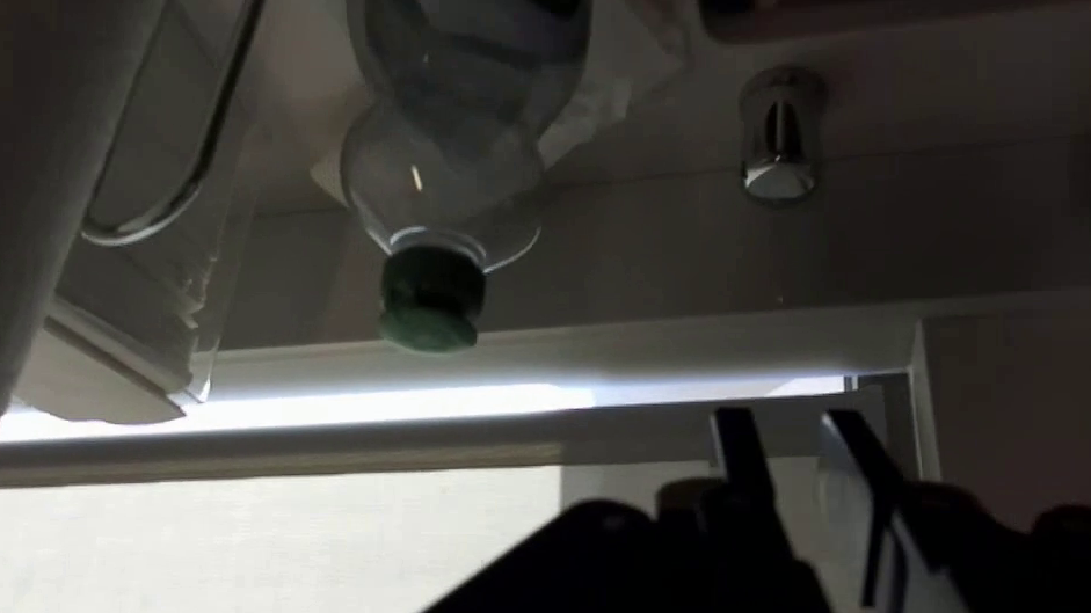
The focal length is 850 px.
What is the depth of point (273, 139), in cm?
52.4
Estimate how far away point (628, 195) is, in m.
0.542
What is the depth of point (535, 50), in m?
0.275
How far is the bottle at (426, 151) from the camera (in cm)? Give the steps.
Physical size ≈ 5.8 cm
Opposite edges: (342, 148), (540, 156)
Apparent size = √((540 − 342)² + (156 − 148)²) = 198 px
Depth = focal length × physical size ÷ apparent size = 850 × 5.8 ÷ 198 = 24.9 cm
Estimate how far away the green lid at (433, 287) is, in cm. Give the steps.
Physical size ≈ 3.0 cm
Opposite edges: (427, 353), (437, 246)
Apparent size = √((437 − 427)² + (353 − 246)²) = 107 px
Depth = focal length × physical size ÷ apparent size = 850 × 3.0 ÷ 107 = 23.8 cm
